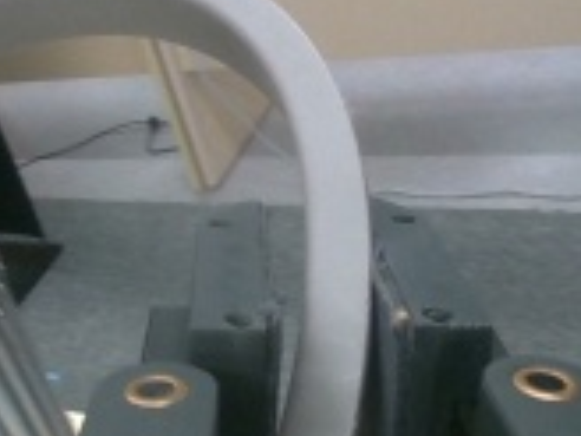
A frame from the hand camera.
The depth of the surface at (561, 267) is 1.4 m.
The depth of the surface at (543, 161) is 1.7 m.
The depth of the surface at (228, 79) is 1.9 m.
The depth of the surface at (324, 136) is 0.1 m.
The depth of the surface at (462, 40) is 1.5 m.
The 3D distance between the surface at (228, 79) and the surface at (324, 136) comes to 1.9 m.
